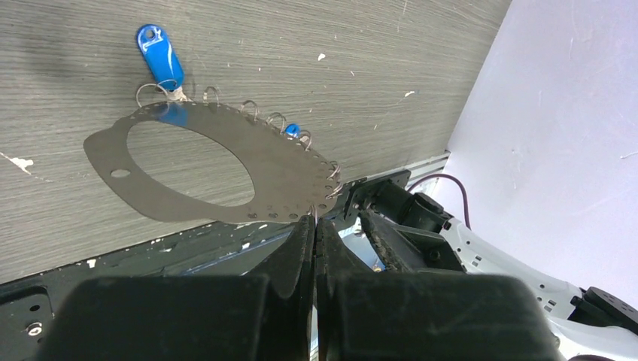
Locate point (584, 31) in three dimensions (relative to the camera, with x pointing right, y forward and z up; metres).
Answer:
(0.500, 0.606, 0.285)

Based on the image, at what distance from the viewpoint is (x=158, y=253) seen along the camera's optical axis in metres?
0.334

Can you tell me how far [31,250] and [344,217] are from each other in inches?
16.86

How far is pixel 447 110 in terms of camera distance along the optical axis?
698 mm

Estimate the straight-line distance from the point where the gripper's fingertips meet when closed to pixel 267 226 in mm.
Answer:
304

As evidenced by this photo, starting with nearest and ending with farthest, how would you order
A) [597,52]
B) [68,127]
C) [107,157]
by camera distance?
1. [68,127]
2. [107,157]
3. [597,52]

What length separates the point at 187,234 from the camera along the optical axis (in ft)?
1.151

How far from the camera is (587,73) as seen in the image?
61.4 cm

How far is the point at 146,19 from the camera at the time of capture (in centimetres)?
22.7

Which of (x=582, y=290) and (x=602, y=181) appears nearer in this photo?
(x=582, y=290)

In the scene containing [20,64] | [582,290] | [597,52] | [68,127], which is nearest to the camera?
[20,64]

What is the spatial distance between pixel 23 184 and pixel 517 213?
847mm

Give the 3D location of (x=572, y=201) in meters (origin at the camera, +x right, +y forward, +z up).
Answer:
(0.528, 0.670, -0.039)

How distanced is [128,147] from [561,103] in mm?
764

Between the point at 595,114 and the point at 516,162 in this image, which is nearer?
the point at 595,114

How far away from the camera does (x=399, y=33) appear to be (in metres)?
0.442

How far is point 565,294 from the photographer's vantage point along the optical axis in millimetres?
432

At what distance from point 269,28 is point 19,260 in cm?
27.7

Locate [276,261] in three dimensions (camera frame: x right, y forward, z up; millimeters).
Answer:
(-12, 90, -22)

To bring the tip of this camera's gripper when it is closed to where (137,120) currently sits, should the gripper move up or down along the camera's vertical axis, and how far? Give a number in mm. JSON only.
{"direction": "up", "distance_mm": 67}

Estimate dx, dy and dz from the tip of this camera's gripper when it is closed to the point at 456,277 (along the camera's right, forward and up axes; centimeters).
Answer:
(1.7, -11.5, 0.8)

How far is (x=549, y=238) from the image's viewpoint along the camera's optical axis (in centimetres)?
71.0

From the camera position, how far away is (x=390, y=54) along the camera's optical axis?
0.452 meters

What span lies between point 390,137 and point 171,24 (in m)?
0.408

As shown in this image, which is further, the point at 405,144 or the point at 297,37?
the point at 405,144

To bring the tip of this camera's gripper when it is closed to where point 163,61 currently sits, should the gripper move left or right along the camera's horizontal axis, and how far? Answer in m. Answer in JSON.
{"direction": "left", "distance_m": 0.115}

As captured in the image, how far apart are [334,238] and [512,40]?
2.529 ft
